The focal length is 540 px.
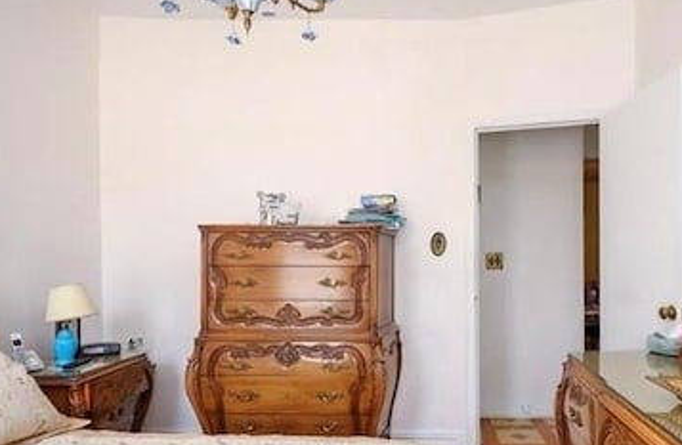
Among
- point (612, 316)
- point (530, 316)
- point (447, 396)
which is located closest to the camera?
point (612, 316)

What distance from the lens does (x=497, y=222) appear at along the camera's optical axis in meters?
3.90

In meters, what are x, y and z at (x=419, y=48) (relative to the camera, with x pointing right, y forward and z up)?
(0.48, 3.25, 1.00)

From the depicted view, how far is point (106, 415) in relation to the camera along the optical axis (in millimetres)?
2414

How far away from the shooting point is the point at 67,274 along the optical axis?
307 centimetres

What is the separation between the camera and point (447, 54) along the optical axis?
321 centimetres

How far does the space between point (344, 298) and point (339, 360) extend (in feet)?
1.00

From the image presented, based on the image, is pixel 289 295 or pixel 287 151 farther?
pixel 287 151

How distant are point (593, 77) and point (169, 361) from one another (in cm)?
294

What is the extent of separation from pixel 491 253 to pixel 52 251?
2.75m

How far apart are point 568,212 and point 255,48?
2392mm

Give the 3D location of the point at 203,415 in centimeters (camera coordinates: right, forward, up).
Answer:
(-67, 269, -97)

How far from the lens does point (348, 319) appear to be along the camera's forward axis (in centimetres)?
267

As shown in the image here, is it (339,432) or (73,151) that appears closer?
(339,432)

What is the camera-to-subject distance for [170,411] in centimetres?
328

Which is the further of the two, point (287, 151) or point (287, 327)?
point (287, 151)

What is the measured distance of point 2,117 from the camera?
8.65ft

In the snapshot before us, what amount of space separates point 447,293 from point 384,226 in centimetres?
60

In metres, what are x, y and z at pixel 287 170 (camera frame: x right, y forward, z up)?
(-0.29, 3.29, 0.29)

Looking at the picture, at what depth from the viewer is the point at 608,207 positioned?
8.56 feet

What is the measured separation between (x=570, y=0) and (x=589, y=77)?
409 mm

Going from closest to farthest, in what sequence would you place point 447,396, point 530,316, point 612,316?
point 612,316 → point 447,396 → point 530,316

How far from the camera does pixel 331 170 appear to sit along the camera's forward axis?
128 inches
